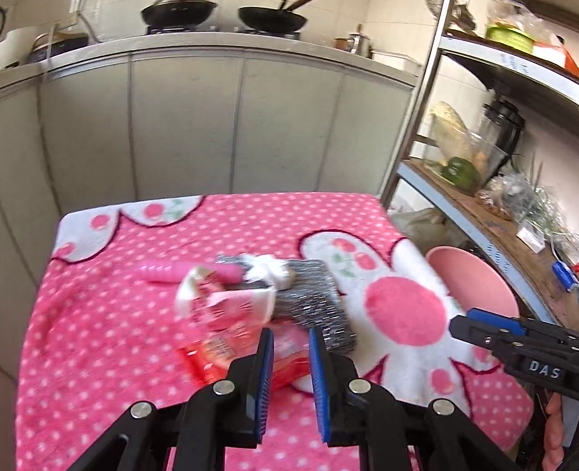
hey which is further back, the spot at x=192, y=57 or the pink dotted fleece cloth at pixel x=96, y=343 spot at x=192, y=57
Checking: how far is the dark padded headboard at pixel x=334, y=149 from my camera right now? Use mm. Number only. No dark padded headboard in view.
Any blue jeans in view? No.
